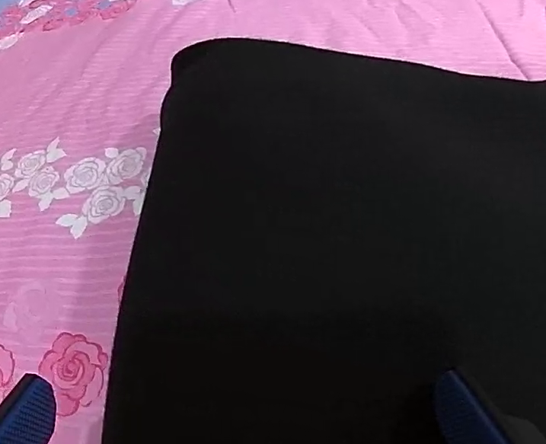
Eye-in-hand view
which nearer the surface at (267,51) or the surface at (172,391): The surface at (172,391).
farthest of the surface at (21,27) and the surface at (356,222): The surface at (21,27).
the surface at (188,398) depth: 11.1 cm.
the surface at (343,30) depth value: 30.3 cm.
